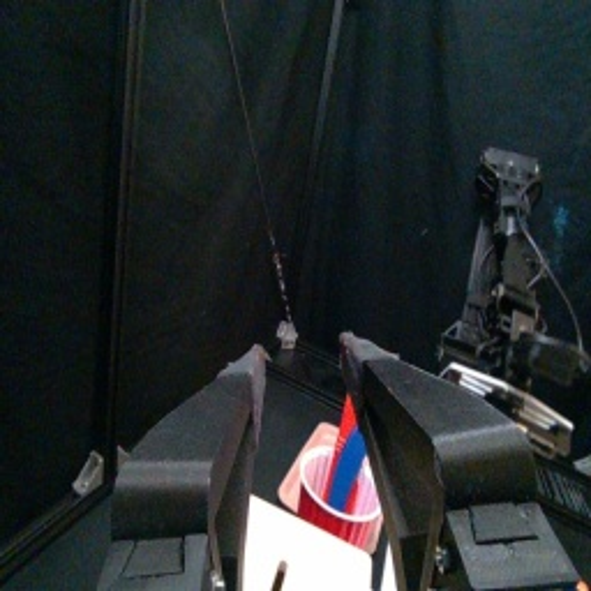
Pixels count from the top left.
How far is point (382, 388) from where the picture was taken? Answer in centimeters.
Roughly 10.1 cm.
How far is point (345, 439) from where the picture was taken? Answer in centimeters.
Roughly 47.5 cm.
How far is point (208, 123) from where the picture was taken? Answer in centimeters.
Roughly 58.6 cm.
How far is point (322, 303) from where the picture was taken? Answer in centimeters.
Roughly 103.1 cm.
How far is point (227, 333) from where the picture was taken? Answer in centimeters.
Roughly 77.8 cm.
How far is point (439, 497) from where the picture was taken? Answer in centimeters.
Roughly 7.3 cm.
